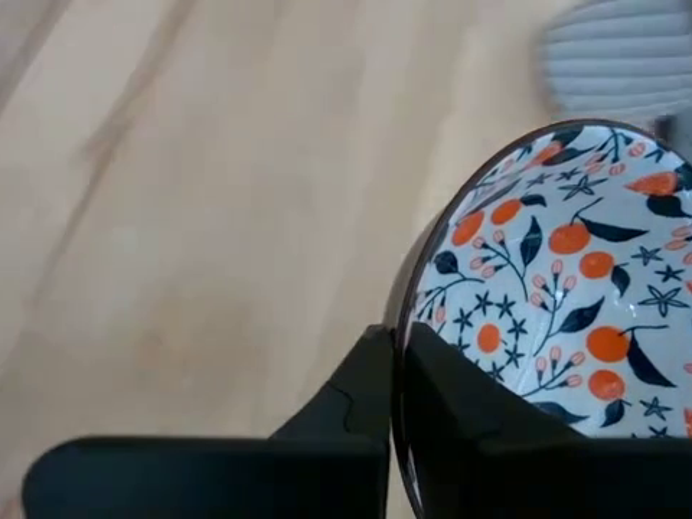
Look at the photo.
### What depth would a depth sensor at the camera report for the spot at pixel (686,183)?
0.140 meters

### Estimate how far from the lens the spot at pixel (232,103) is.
0.266 meters

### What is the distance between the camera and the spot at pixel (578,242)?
0.154 meters

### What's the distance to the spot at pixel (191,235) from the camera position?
0.243 meters

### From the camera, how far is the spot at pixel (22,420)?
0.194 meters

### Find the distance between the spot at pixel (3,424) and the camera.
0.190 meters

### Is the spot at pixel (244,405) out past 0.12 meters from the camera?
yes

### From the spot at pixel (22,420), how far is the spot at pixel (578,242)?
0.229 meters

